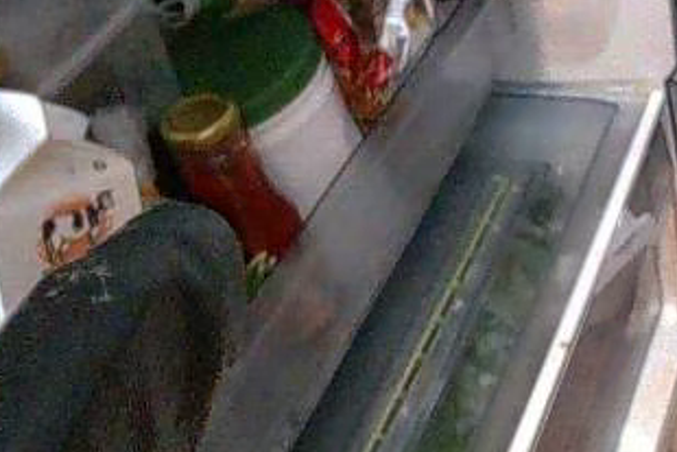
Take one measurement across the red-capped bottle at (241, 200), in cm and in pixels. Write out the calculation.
Actual size ≈ 10.4 cm
Endpoints: (181, 98), (276, 258)
Size in pixels = √((276 - 181)² + (258 - 98)²) = 186 px
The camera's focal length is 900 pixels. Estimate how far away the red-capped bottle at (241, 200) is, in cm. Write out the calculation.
Depth = focal length × actual size / size in pixels = 900 × 10.4 / 186 = 50.3 cm
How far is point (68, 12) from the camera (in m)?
0.469
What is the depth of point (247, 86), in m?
0.508
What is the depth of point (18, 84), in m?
0.433
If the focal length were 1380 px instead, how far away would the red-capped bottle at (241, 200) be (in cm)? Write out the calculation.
Depth = focal length × actual size / size in pixels = 1380 × 10.4 / 186 = 77.2 cm
